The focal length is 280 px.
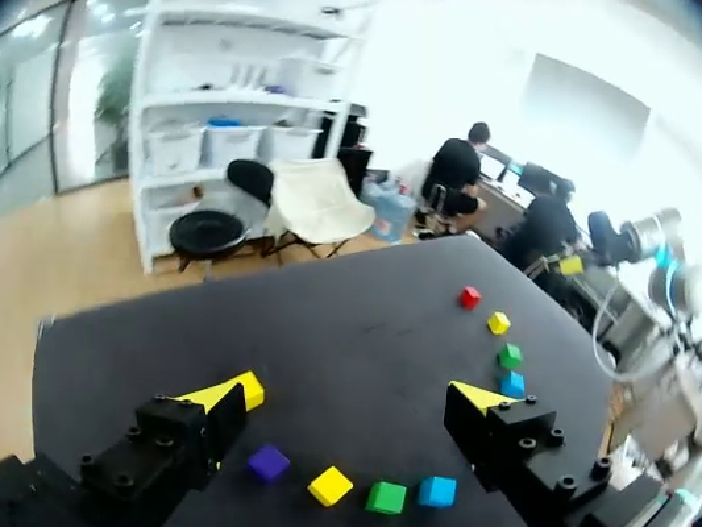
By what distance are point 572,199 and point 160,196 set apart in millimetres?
2774

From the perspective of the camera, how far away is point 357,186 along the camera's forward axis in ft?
6.591

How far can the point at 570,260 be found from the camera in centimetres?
36.1

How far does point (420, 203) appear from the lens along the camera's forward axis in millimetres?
3032

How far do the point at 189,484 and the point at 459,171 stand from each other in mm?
2358

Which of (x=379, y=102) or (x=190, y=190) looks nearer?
(x=190, y=190)

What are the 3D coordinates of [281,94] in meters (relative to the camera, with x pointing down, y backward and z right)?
(-0.934, -1.281, -0.372)

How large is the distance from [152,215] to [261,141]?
745 mm

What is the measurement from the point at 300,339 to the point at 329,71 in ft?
4.817

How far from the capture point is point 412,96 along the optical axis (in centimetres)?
224.3

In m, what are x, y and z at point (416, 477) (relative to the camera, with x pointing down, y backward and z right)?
(0.245, -0.244, 0.079)

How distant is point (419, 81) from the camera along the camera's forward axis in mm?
2159

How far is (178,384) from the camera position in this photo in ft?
0.859

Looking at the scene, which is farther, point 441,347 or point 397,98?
point 397,98

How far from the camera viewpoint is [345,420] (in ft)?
0.958

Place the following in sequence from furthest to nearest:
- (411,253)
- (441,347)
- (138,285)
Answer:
(138,285) → (411,253) → (441,347)

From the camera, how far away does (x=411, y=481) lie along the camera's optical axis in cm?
23.9

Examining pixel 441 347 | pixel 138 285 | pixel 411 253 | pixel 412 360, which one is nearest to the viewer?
pixel 412 360

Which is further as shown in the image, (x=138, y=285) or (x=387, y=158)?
(x=387, y=158)

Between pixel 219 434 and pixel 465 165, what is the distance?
91.68 inches

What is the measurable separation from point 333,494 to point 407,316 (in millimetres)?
331

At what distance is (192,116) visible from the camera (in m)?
1.352

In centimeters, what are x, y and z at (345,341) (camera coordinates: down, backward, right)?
(11.5, -39.6, -0.8)
